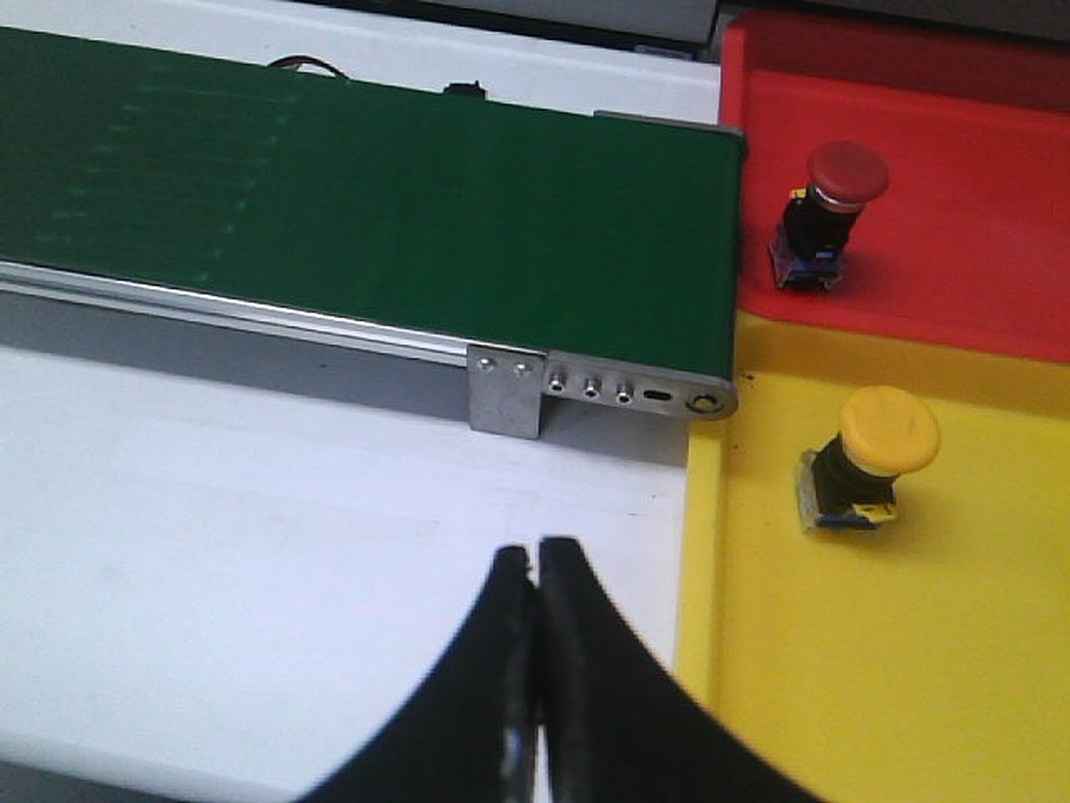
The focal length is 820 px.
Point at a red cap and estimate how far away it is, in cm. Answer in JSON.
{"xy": [848, 171], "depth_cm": 39.2}
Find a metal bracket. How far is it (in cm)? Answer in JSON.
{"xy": [504, 375], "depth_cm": 35.4}
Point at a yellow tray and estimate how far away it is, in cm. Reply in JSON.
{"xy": [890, 664], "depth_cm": 34.4}
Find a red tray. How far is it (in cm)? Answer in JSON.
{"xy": [960, 255], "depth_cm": 47.0}
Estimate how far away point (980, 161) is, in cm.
51.5
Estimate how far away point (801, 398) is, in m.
0.415
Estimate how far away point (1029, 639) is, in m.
0.351
